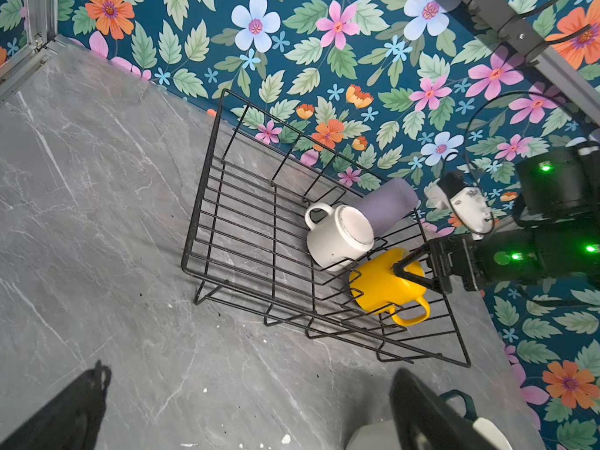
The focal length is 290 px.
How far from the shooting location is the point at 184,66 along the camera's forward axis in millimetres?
554

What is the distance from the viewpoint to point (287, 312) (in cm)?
46.6

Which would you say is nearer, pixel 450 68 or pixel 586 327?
pixel 450 68

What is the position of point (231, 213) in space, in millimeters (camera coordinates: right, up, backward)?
(-124, 18, -495)

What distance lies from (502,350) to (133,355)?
84.1cm

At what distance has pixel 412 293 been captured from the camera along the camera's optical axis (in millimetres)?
493

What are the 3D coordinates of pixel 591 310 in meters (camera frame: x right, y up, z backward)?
(0.624, -0.173, -0.769)

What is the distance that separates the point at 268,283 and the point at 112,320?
0.761ft

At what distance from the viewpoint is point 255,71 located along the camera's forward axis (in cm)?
57.9

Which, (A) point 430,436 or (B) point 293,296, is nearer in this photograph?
(A) point 430,436

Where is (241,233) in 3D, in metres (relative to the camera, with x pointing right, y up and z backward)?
(-0.104, -0.014, -0.487)

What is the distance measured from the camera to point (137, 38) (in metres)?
0.508

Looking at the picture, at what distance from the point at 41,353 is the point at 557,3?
0.855 metres

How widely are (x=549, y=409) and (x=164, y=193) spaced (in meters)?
0.933

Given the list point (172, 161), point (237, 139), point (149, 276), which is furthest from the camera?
point (237, 139)

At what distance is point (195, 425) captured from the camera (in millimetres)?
314

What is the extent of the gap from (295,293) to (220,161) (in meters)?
0.269

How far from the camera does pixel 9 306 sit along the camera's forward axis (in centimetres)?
25.4

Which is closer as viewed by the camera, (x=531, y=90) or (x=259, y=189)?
(x=259, y=189)

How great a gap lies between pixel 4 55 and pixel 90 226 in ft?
1.231

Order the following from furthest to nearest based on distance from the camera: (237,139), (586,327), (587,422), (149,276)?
(586,327), (587,422), (237,139), (149,276)

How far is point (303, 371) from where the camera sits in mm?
433

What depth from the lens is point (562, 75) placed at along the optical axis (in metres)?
0.607
